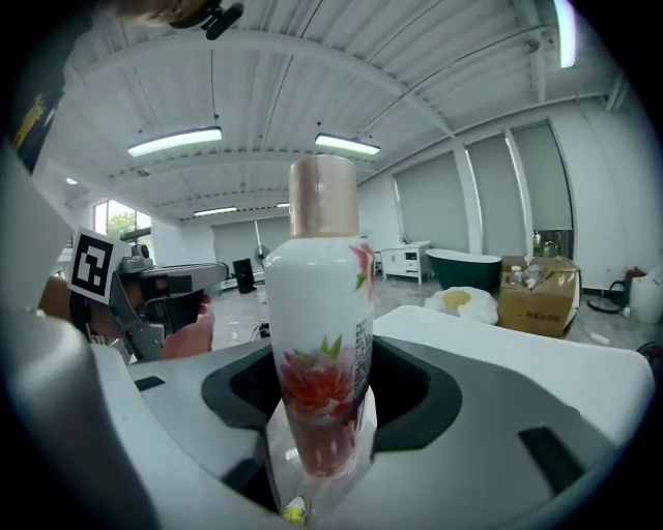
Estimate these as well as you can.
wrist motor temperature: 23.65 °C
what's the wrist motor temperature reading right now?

the wrist motor temperature is 23.65 °c.

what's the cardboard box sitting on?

the cardboard box is sitting on the floor.

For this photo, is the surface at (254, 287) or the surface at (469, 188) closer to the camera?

surface at (469, 188)

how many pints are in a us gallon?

8 pints

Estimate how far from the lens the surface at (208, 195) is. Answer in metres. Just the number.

3.33

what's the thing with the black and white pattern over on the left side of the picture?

it's a square marker tag with a black and white blocky pattern.

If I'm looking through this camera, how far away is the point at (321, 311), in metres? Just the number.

0.07

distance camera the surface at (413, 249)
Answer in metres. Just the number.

2.93

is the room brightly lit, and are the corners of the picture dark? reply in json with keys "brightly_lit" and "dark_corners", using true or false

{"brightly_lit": true, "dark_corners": true}

